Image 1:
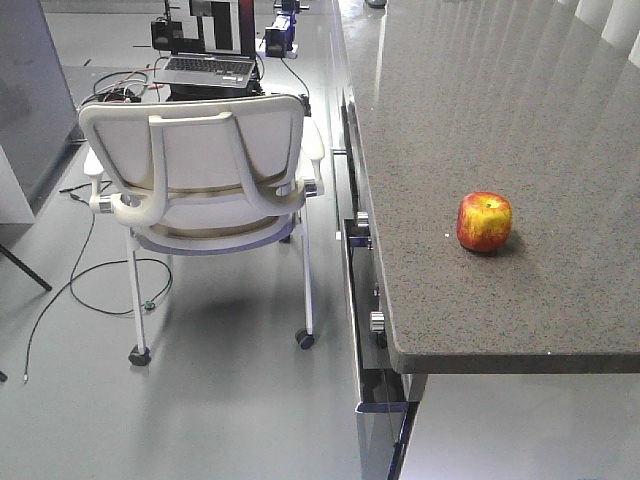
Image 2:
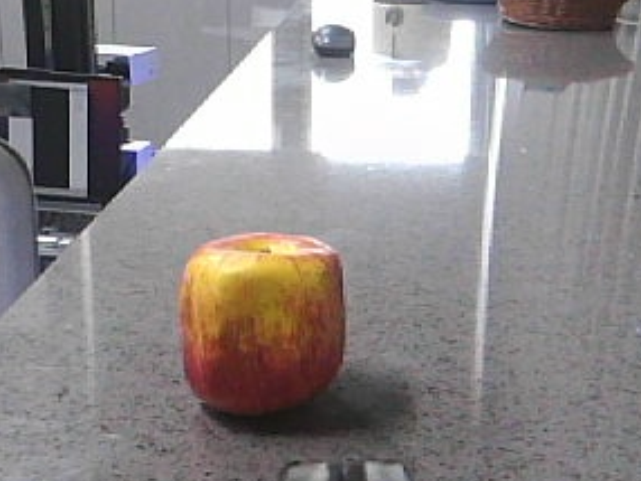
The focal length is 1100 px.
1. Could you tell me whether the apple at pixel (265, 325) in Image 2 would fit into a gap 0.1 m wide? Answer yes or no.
Yes
